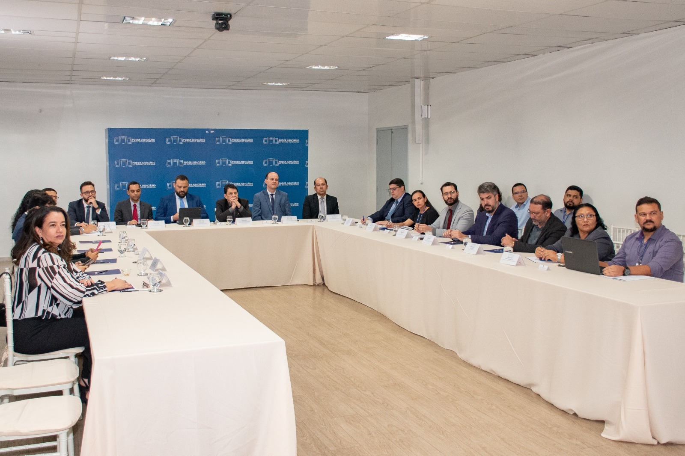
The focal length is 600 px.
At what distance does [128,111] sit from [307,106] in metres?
2.90

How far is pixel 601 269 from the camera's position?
3699 millimetres

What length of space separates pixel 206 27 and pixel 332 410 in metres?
3.32

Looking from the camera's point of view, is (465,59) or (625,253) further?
(465,59)

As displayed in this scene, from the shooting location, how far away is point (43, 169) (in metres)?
8.84

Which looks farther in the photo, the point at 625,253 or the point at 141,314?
the point at 625,253

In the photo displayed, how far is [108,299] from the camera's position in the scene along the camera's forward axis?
2934 millimetres

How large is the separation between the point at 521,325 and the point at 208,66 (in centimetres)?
518

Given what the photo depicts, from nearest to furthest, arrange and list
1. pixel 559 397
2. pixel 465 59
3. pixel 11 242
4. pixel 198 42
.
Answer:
1. pixel 559 397
2. pixel 198 42
3. pixel 465 59
4. pixel 11 242

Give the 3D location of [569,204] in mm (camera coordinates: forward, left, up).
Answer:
(5945, -2244, 230)

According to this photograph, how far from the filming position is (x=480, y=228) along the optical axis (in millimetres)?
5359

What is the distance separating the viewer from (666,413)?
9.27 ft

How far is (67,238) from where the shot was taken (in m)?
3.21

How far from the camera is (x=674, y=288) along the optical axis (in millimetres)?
3090

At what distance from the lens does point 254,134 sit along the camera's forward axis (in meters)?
9.61

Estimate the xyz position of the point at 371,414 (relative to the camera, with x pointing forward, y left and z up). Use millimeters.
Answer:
(3219, -155, -999)

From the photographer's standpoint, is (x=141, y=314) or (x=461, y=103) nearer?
(x=141, y=314)

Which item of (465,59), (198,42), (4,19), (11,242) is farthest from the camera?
(11,242)

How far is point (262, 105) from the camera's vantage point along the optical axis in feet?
32.8

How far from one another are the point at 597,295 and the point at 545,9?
7.97ft

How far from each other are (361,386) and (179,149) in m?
6.49

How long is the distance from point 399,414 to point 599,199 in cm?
372

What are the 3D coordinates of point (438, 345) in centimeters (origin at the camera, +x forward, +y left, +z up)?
(447, -71, -87)
